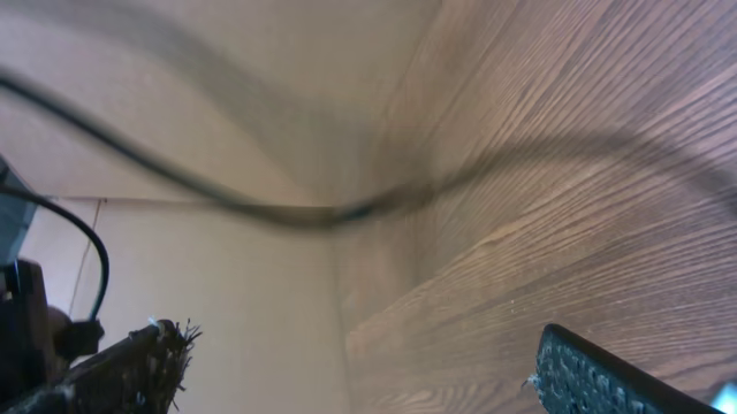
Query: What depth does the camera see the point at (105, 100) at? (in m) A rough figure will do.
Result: around 0.67 m
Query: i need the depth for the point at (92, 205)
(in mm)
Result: around 1014 mm
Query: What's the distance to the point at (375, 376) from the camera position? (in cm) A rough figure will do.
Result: around 82 cm
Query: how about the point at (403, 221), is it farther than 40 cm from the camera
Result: yep
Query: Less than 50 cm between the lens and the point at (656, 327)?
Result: yep
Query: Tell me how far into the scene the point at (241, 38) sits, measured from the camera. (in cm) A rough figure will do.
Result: around 59 cm
